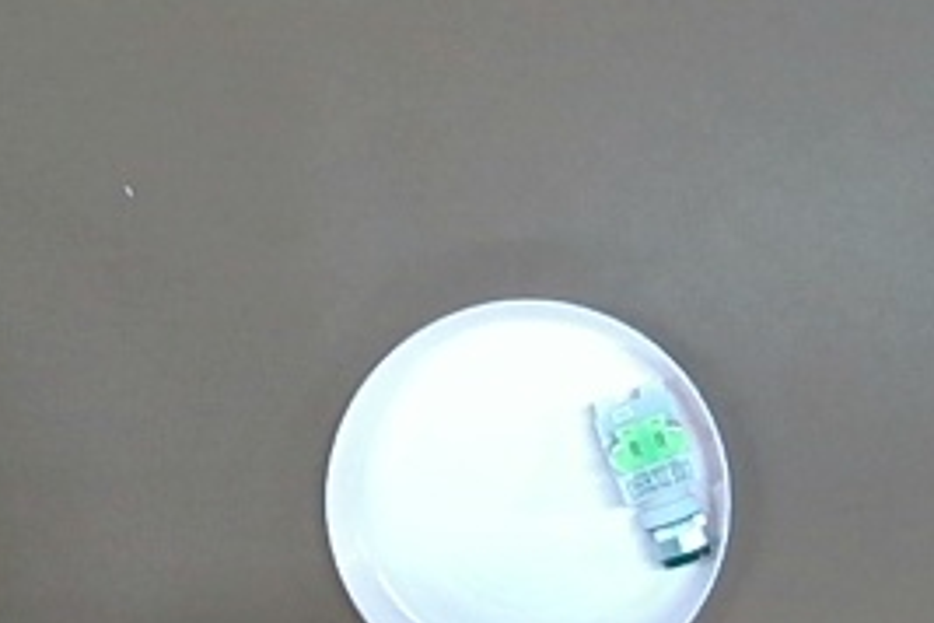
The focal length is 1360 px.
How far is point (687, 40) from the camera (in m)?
0.62
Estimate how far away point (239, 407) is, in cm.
63.5
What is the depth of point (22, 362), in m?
0.63
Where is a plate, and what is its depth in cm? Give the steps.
Pixel: (494, 558)
Endpoints: (327, 502), (729, 502)
Span in pixels = 729 − 327 = 402 px
Physical span ≈ 18.4 cm
Distance = focal length × physical span / span in pixels = 1360 × 18.4 / 402 = 62.2 cm
